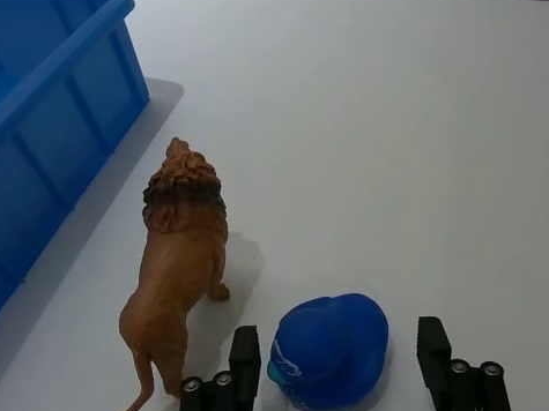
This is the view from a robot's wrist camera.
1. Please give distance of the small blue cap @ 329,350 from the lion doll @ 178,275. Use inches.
2.6 in
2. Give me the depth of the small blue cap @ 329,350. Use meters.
0.174 m
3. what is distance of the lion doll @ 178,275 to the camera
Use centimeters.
17.5 cm
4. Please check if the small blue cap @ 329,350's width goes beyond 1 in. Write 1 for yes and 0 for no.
1
